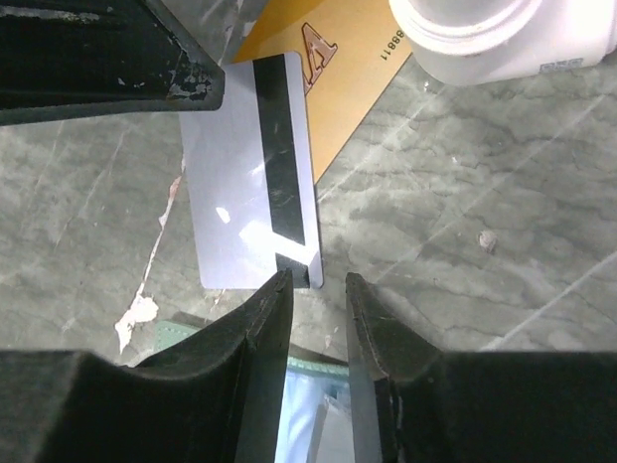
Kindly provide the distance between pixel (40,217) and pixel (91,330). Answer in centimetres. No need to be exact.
6
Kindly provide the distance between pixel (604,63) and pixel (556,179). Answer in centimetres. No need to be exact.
4
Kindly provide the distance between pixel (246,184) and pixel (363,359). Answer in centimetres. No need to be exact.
11
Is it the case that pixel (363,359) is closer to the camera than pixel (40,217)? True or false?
true
